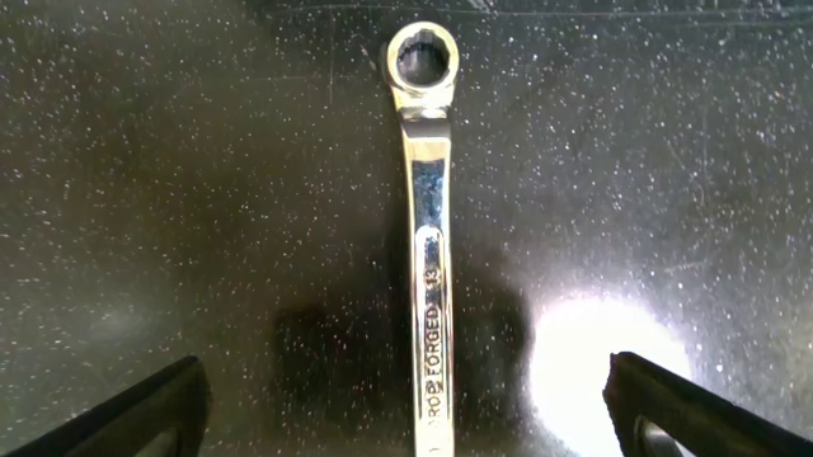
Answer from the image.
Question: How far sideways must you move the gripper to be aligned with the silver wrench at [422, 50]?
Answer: Right 3 mm

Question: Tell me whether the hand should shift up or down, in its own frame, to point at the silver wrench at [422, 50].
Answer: Up

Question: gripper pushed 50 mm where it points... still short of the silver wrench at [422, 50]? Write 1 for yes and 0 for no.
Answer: 1

